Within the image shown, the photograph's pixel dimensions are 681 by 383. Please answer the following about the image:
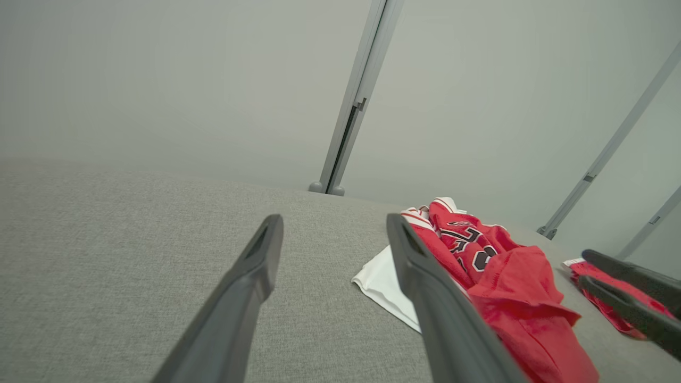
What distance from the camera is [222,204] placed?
31.7cm

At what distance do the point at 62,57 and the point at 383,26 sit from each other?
669 millimetres

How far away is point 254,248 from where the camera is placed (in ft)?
0.289

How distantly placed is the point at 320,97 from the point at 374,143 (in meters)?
0.197

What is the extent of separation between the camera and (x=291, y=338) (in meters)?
0.194

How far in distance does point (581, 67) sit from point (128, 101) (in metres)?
1.206

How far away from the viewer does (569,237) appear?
1153mm

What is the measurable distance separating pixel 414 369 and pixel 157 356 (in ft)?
0.597

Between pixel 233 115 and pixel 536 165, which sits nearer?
pixel 233 115

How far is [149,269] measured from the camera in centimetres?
20.6

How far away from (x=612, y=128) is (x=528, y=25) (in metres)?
0.566

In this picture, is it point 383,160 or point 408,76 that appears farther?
point 383,160

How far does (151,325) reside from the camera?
0.559 feet

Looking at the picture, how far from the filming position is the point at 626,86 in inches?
31.77

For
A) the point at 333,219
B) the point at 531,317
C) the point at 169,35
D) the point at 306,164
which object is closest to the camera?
the point at 531,317

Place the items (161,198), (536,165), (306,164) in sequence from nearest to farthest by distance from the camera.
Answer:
(161,198), (306,164), (536,165)

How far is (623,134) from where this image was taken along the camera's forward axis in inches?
35.51

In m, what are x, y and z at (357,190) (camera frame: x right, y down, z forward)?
(0.051, -0.042, 0.801)

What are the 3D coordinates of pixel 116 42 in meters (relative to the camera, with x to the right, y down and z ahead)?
(-0.441, -0.318, 0.486)

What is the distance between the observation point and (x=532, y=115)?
0.791 metres

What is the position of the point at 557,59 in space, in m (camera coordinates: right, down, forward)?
(0.619, -0.415, 0.715)

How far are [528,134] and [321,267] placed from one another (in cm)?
88.5
